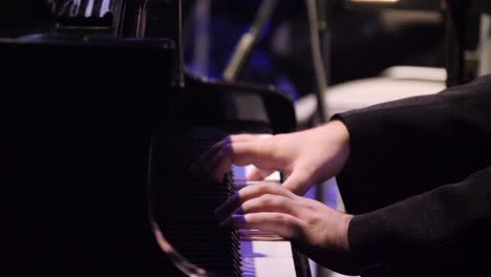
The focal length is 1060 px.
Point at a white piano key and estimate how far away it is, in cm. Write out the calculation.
Pixel: (265, 249)
Endpoints: (240, 248), (291, 250)
Size in the image = sqrt((291 - 240)**2 + (250 - 248)**2) = 51 px
Real size ~ 5.2 cm
Distance = focal length * real size / size in the image = 1060 * 5.2 / 51 = 108.1 cm
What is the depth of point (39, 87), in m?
0.932
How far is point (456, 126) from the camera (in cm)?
119.7
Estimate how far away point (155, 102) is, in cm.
93.6
